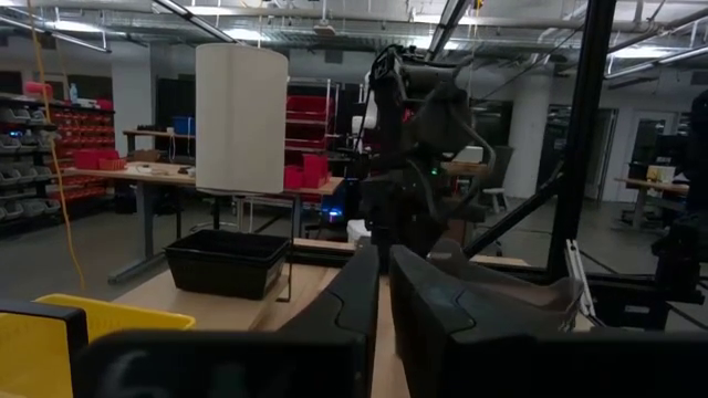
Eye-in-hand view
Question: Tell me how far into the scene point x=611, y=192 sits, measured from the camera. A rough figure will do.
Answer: around 4.9m

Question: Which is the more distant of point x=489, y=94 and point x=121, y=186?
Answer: point x=489, y=94

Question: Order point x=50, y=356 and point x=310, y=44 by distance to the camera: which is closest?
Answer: point x=50, y=356

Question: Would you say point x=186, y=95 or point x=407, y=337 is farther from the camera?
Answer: point x=186, y=95

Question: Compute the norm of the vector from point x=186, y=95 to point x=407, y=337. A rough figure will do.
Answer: around 5.2m

